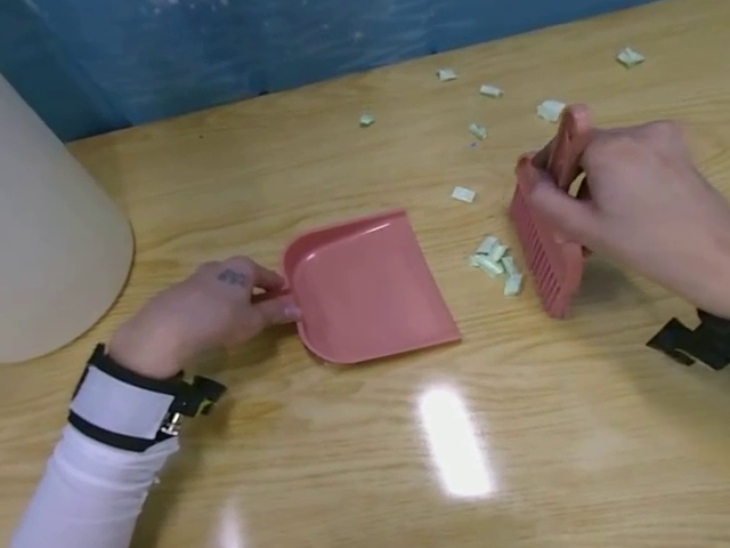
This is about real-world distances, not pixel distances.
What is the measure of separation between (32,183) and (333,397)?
316 millimetres

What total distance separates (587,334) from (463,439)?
0.133 metres

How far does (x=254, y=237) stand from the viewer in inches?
20.24

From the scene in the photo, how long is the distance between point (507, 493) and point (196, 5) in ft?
1.659

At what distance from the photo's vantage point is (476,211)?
1.636 feet

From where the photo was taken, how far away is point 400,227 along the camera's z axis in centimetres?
50.0

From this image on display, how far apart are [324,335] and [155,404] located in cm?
16.8

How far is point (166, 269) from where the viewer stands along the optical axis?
1.674 feet

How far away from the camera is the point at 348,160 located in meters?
0.545

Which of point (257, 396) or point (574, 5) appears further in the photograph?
point (574, 5)

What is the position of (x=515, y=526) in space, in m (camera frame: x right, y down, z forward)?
(0.103, 0.194, 0.373)

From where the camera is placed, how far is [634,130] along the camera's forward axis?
30.5 centimetres

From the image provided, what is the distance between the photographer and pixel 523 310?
0.446 m

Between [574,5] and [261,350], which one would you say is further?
[574,5]

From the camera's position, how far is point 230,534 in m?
0.385

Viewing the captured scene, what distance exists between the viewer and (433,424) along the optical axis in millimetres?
410

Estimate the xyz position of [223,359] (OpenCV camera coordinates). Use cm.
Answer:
(-12.3, 8.2, 45.5)

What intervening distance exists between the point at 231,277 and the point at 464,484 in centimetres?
23.3

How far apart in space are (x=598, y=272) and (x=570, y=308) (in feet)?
0.125

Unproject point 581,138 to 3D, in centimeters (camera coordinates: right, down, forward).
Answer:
(11.4, -7.9, 30.4)
